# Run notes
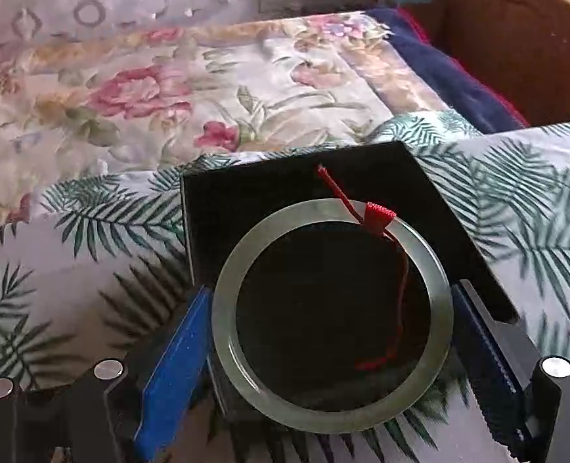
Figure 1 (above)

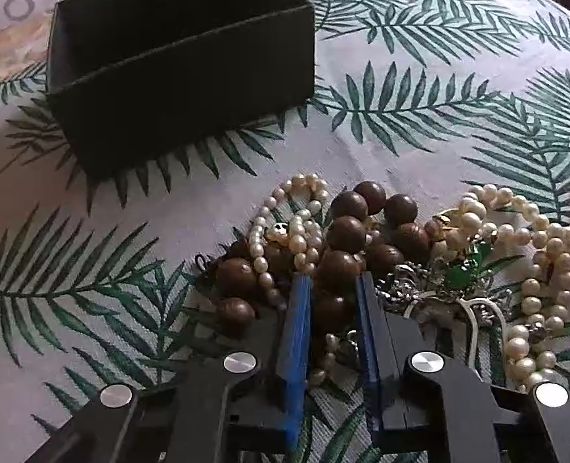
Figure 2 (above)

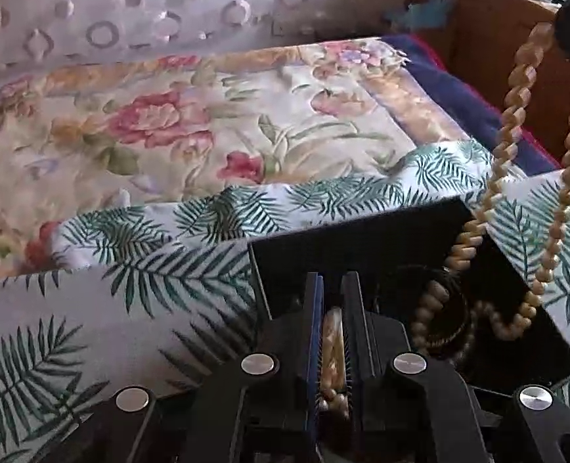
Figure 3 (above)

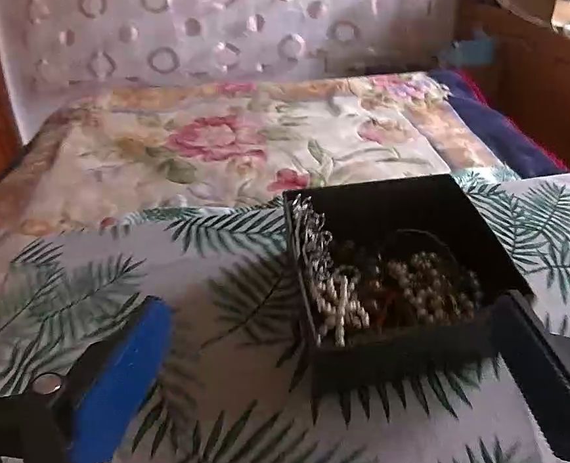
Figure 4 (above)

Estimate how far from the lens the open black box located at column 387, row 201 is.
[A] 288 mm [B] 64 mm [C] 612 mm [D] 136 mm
A
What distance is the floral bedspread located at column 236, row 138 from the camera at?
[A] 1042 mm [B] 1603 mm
A
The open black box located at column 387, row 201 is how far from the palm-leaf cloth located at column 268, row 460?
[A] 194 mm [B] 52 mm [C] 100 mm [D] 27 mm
A
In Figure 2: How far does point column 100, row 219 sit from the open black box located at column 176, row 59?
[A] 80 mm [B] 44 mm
A
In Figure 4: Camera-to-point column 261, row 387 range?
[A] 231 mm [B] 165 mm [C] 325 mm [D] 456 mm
A
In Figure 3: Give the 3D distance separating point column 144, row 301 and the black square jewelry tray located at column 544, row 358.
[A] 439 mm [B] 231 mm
B
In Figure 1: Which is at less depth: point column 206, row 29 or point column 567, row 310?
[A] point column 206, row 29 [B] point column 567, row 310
B
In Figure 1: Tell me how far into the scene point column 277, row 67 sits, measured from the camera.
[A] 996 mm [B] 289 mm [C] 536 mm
A
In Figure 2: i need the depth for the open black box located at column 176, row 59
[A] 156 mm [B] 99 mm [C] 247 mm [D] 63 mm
A
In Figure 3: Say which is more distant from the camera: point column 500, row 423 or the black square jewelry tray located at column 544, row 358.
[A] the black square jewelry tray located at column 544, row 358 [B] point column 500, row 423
A
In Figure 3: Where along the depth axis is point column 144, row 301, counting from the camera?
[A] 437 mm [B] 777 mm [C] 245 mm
C
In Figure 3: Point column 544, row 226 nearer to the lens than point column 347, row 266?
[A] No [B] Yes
A
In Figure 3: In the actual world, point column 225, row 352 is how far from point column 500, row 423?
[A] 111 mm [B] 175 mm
B
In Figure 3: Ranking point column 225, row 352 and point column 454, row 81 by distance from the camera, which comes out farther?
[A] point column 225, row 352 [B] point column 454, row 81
B
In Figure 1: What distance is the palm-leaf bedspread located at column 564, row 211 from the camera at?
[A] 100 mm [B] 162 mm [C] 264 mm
C
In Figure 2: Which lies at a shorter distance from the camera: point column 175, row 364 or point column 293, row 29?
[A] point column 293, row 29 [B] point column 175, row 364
B
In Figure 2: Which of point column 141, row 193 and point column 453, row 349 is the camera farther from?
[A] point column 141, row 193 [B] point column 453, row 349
A
